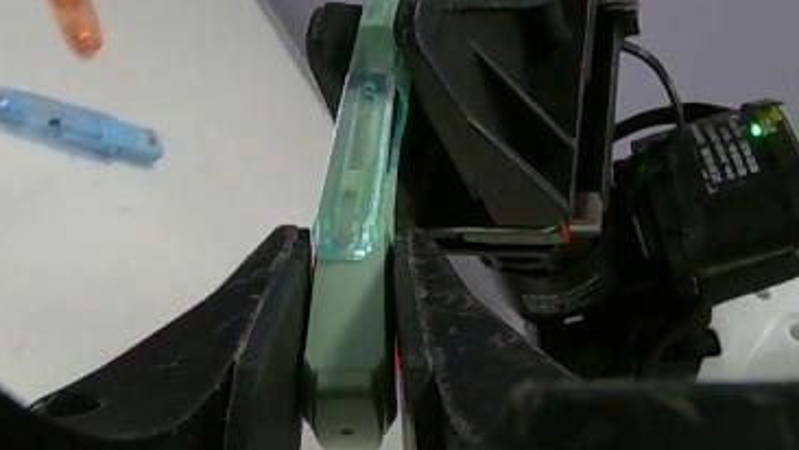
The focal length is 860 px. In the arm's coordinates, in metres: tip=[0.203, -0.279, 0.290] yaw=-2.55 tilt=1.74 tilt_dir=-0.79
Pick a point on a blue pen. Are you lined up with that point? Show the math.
Blue pen: at (38, 116)
Where the gripper would land if lowered straight down: below the image
Error right in the image: about 0.000 m
Error up in the image: about 0.287 m
Image right, in the arm's axes = (cos(yaw), sin(yaw)) = (cos(-2.55), sin(-2.55)) = (-0.830, -0.558)
Image up, in the arm's axes = (-sin(yaw), cos(yaw)) = (0.558, -0.830)
Move = error right * image right + error up * image up = 0.000 * (-0.830, -0.558) + 0.287 * (0.558, -0.830) = (0.160, -0.238) m
New position = tip + move = (0.203, -0.279) + (0.160, -0.238) = (0.363, -0.517) m
Length of the move = sqrt(0.160^2 + (-0.238)^2) = 0.287 m
Lined up (within 0.02 m)? 0.287 >= 0.02, so no
